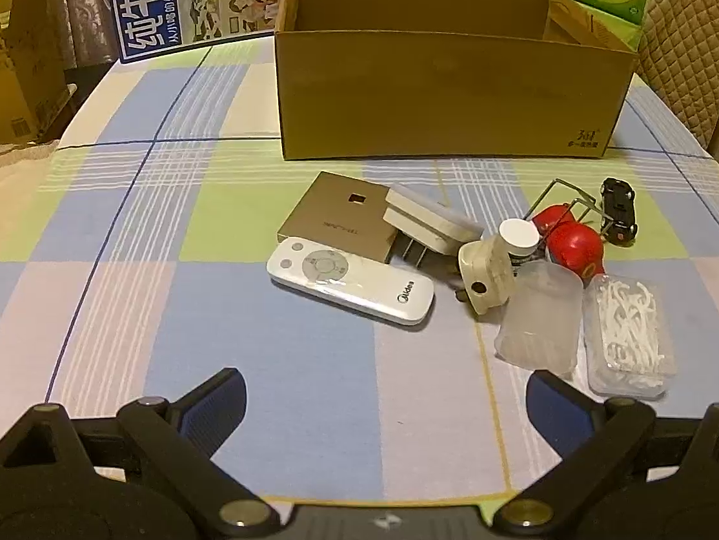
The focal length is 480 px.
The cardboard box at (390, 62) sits 37.0 centimeters from the camera.
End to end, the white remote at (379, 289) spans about 11.7 centimeters.
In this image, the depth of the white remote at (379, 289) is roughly 32.1 centimeters.
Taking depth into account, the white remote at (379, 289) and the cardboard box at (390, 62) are 18.7 centimeters apart.
